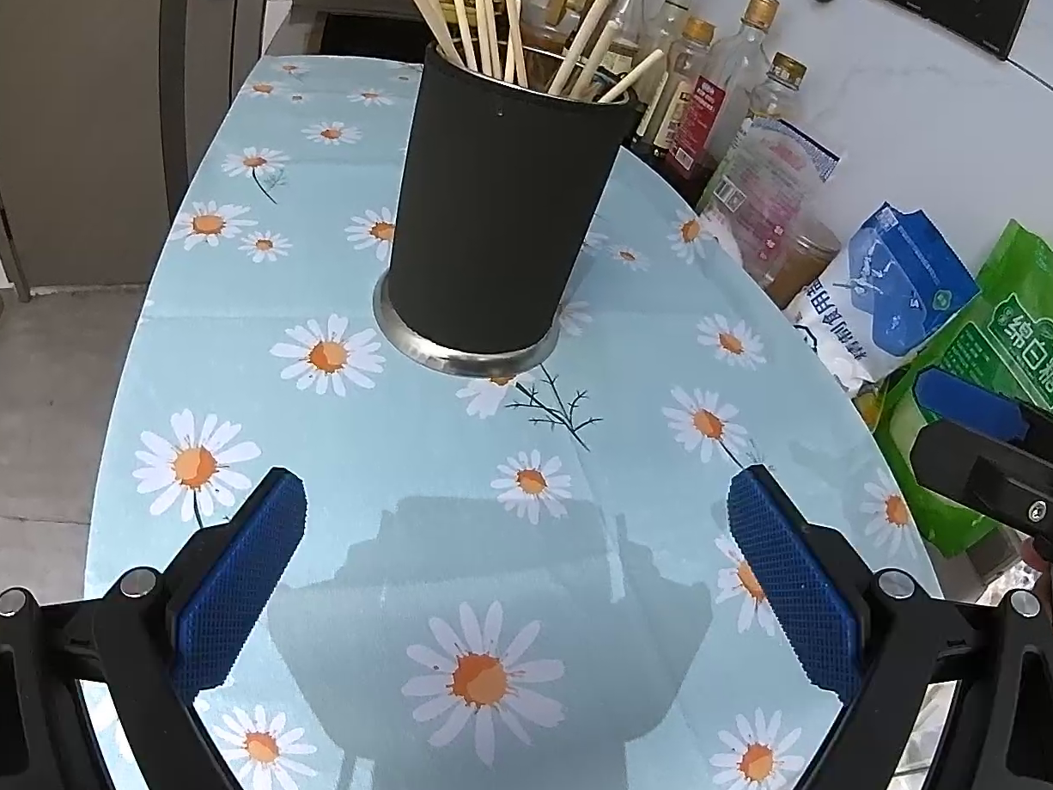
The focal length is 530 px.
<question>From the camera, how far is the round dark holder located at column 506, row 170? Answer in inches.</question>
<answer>about 8.9 in</answer>
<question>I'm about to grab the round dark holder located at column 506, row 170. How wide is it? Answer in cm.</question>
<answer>about 9.7 cm</answer>
